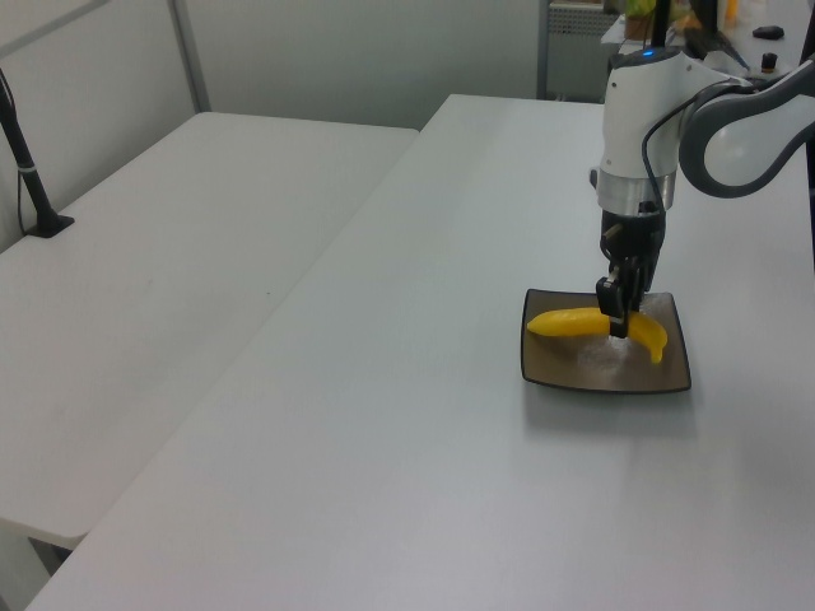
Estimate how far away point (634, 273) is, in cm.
96.9
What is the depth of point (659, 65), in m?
0.832
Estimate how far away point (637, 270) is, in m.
0.966
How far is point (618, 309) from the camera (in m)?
0.970
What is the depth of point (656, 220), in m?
0.926
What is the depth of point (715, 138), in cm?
77.1
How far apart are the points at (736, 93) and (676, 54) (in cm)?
8.0
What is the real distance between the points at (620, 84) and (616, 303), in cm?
26.4
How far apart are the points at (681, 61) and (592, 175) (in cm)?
19.2
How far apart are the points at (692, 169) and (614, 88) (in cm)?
13.5
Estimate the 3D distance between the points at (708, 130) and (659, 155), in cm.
10.7
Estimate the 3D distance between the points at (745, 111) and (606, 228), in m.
0.230
